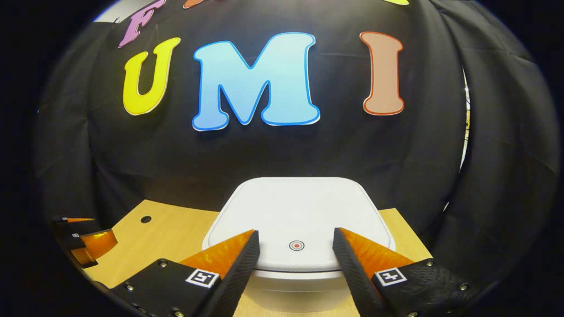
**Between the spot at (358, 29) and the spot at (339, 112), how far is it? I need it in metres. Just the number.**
0.295

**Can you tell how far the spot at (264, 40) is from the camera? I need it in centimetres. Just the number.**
35.6

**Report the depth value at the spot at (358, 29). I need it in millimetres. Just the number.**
324

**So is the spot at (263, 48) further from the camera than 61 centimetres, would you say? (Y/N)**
N

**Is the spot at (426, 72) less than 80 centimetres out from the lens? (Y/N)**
Y

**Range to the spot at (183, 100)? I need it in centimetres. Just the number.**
42.1

